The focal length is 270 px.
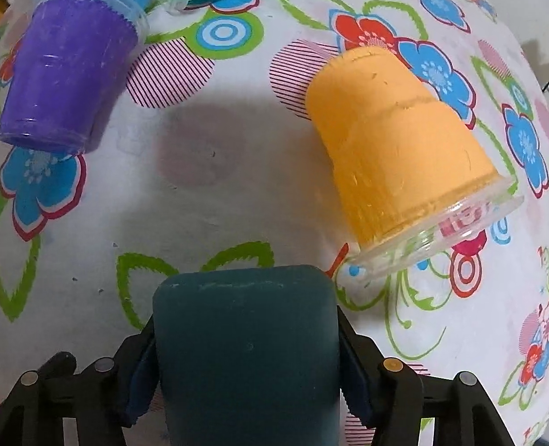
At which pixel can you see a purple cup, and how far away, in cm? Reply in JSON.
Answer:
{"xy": [69, 74], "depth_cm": 8.1}

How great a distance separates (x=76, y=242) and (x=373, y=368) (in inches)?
5.75

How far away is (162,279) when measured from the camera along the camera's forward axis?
0.12 meters

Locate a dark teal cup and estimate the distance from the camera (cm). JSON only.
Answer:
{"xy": [246, 363], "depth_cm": 7.1}

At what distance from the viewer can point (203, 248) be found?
122 millimetres

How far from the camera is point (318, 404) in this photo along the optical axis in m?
0.07

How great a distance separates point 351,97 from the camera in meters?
0.09

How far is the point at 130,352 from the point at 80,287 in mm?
65

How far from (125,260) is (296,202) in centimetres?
8.7

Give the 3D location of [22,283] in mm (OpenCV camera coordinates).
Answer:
(-148, 33, 108)

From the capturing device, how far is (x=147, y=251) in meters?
0.12

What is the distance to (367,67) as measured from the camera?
8.7 centimetres

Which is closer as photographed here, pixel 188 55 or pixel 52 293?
pixel 52 293

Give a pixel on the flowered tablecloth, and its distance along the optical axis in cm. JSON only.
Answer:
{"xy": [206, 185], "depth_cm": 12.6}

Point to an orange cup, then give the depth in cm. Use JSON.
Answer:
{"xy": [402, 154], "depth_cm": 7.5}

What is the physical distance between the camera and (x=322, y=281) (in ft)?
0.27

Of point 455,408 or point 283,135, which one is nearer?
point 455,408

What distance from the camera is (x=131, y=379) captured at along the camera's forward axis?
0.06m

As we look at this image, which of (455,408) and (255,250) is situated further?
(255,250)

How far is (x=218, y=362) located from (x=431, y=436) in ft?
0.54

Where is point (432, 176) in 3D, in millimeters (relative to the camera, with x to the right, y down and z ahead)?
(45, -14, 68)
